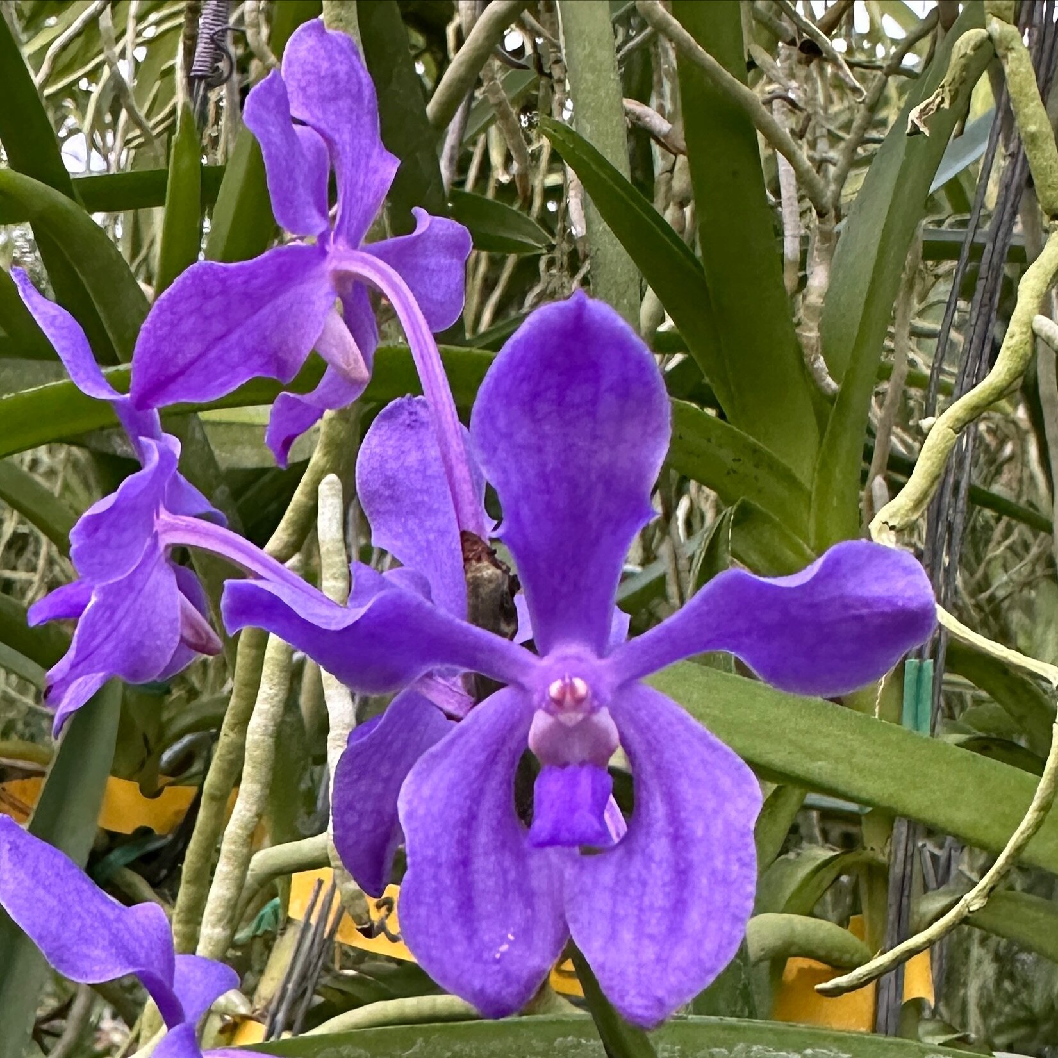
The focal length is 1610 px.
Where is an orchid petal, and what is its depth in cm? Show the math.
Location: (573, 459)
Opposite edges: (570, 640), (575, 294)
Apparent size = √((575 − 570)² + (640 − 294)²) = 346 px
True size ≈ 2.4 cm
Distance from the camera = focal length × true size ÷ apparent size = 1610 × 2.4 ÷ 346 = 11.2 cm
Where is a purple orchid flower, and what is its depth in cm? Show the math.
Location: (587, 692)
Opposite edges: (524, 1004), (614, 316)
Apparent size = √((614 − 524)² + (1004 − 316)²) = 694 px
True size ≈ 4.7 cm
Distance from the camera = focal length × true size ÷ apparent size = 1610 × 4.7 ÷ 694 = 10.9 cm
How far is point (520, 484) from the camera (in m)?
0.112
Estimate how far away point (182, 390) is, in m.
0.123
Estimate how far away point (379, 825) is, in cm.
12.2
